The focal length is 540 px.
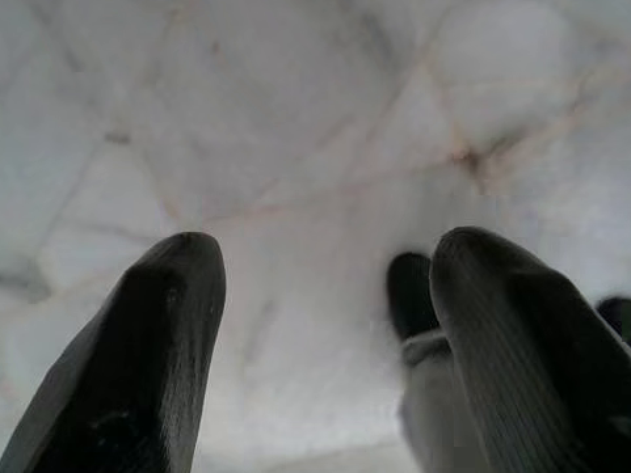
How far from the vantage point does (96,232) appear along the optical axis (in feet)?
2.39

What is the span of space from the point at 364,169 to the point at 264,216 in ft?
0.47

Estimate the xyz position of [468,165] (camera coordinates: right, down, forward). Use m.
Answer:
(0.191, -0.089, 0.674)

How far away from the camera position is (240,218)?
69.5cm

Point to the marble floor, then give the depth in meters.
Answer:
[299,100], 0.690 meters

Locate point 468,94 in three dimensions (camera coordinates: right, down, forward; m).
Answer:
(0.193, -0.179, 0.675)

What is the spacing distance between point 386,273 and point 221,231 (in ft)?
0.72

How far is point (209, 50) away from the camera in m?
0.71

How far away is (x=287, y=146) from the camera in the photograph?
0.69 meters

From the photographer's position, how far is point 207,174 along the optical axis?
70.2 centimetres

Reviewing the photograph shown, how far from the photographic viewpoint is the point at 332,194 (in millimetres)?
685

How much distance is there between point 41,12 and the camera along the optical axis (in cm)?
79.7

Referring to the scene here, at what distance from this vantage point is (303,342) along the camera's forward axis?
68.8cm

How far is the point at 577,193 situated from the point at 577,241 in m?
0.06

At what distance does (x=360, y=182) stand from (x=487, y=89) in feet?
0.65
